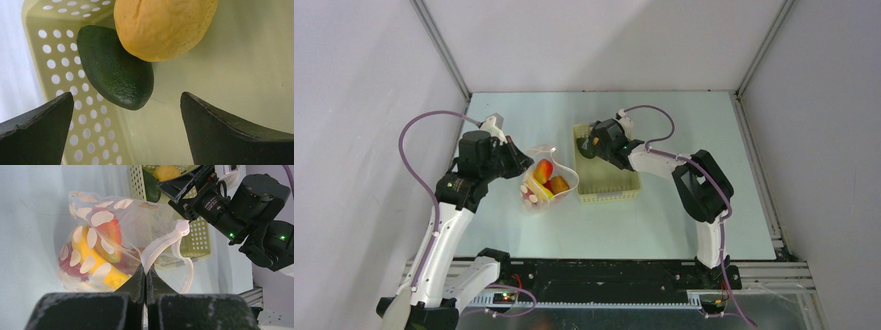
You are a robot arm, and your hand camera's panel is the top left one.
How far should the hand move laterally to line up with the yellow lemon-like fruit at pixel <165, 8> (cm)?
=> 2.2 centimetres right
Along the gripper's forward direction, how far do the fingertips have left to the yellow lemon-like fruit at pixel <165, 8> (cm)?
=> 1.9 centimetres
